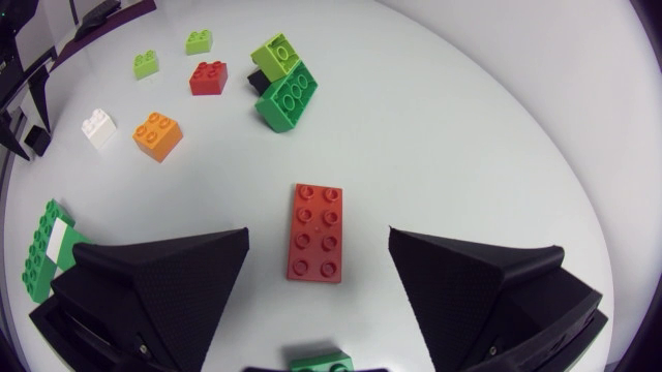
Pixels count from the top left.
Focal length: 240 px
How far off is the spot at column 449, row 117 from whoever took this picture? 0.244 m
How far off is the spot at column 475, row 306 from whoever took this picture? 0.048 m
How far off is the spot at column 478, row 211 from whoever took this picture? 0.179 m
How far off is the spot at column 260, row 322 from whoever took this picture? 0.113 m
